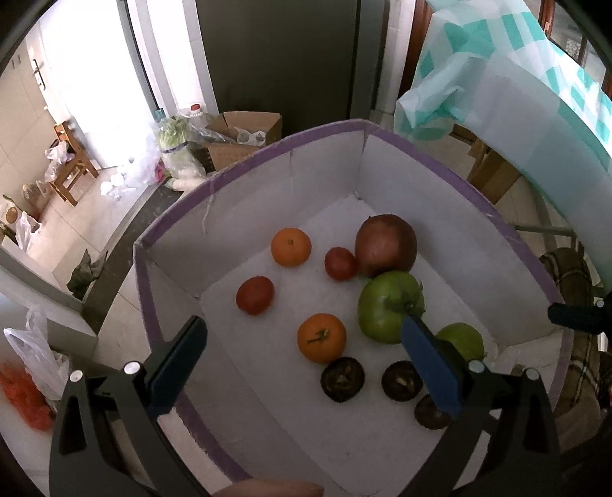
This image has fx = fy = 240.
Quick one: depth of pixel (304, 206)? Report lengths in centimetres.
26.9 cm
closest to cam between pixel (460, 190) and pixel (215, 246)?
pixel (460, 190)
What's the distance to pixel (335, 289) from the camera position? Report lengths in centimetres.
24.8 cm
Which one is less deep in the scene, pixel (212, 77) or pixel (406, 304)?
pixel (406, 304)
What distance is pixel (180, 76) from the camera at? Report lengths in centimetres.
73.7 cm
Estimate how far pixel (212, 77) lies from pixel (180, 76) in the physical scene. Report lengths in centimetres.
18.0 cm
